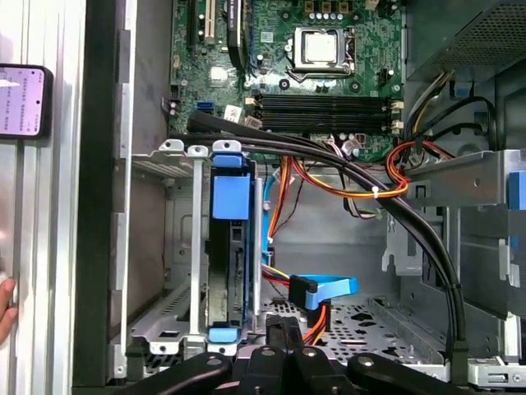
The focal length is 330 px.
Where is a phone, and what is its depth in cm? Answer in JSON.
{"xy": [26, 84], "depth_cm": 34.8}
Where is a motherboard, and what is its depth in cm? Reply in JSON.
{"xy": [307, 69], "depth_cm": 34.1}
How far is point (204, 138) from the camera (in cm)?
27.8
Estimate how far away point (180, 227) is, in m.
0.352
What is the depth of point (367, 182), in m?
0.270
